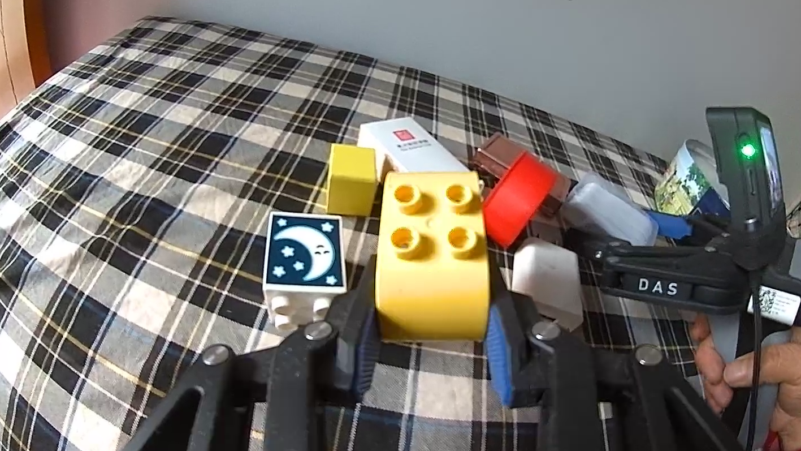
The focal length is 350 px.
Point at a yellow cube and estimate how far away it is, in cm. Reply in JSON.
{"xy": [352, 166], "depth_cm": 17.7}
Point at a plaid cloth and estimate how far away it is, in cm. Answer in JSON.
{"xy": [138, 176], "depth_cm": 15.2}
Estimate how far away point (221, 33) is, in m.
0.313
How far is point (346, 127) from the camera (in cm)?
25.1
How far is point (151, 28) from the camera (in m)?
0.283
